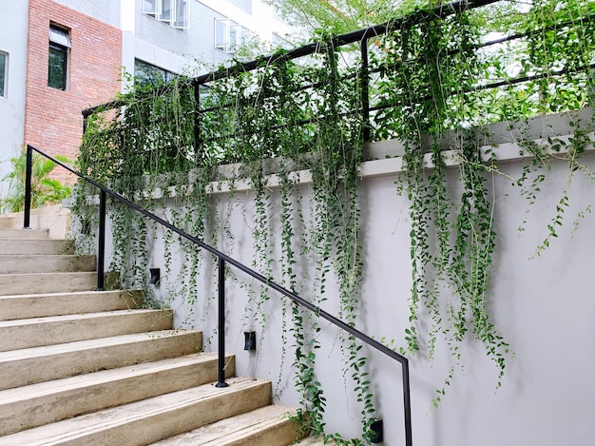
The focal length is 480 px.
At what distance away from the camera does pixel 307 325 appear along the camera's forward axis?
3025 mm

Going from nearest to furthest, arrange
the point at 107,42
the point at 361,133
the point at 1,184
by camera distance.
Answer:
1. the point at 361,133
2. the point at 1,184
3. the point at 107,42

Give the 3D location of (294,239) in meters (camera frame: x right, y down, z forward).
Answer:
(-0.02, 0.10, 3.08)

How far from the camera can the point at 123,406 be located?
104 inches

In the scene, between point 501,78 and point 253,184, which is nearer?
point 501,78

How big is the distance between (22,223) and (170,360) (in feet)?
10.1

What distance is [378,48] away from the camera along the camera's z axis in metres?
2.78

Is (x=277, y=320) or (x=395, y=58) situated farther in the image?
(x=277, y=320)

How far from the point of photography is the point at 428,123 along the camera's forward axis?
2.52 m

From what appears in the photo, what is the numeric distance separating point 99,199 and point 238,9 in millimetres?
9270

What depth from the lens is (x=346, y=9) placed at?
736cm

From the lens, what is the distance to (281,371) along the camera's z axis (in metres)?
3.12

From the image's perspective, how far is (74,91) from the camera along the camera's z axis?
27.3 ft

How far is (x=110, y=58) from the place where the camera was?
8.95 meters

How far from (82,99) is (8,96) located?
1292 mm

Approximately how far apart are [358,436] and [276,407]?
0.56 meters

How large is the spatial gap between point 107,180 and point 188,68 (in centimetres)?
124

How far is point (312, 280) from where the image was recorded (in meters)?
2.98

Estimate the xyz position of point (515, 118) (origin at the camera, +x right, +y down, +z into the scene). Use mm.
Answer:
(1050, -503, 2314)

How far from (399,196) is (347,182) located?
1.00 feet

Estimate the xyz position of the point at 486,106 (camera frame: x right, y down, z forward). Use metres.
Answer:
(0.95, -0.59, 2.43)

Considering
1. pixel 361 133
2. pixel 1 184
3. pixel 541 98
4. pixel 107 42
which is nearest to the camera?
pixel 541 98
